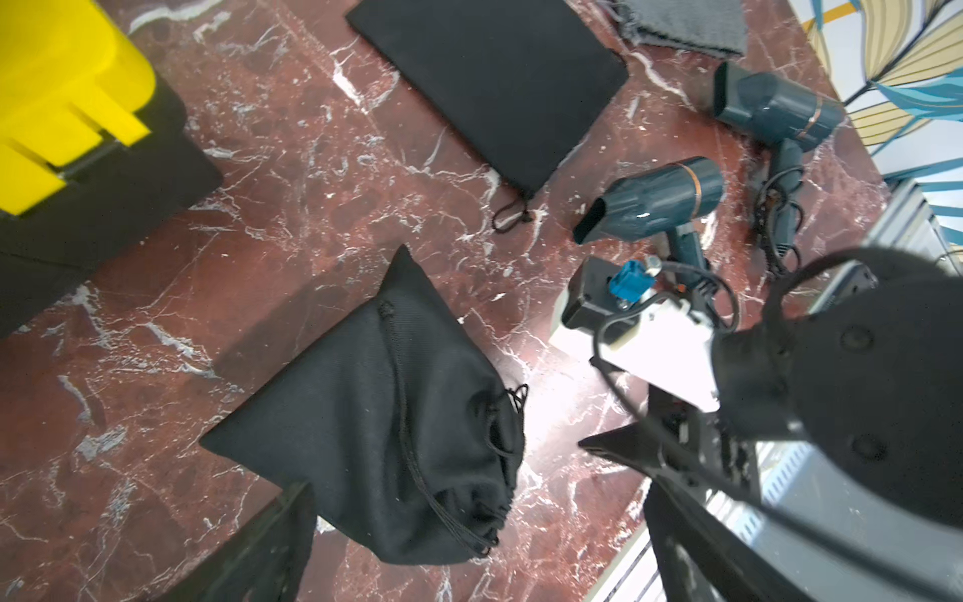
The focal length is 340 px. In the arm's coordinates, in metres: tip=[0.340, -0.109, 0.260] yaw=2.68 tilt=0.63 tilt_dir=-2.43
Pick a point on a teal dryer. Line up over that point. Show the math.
Teal dryer: pixel (662, 201)
Where the gripper would land: (420, 396)
Gap right in the picture: about 0.245 m
Gap up in the picture: about 0.170 m
Picture right, in the arm's axes = (cos(yaw), sin(yaw)) = (cos(2.68), sin(2.68)) = (-0.895, 0.445)
Picture up, in the arm's axes = (-sin(yaw), cos(yaw)) = (-0.445, -0.895)
Move = gap right * picture right + gap up * picture up = 0.245 * (-0.895, 0.445) + 0.170 * (-0.445, -0.895) = (-0.295, -0.043) m
Target = tip + move = (0.340, -0.109) + (-0.295, -0.043) = (0.045, -0.152) m
Length of the move = sqrt((-0.295)^2 + (-0.043)^2) = 0.298 m
Lined up to begin with (within 0.02 m)? 0.298 >= 0.02, so no
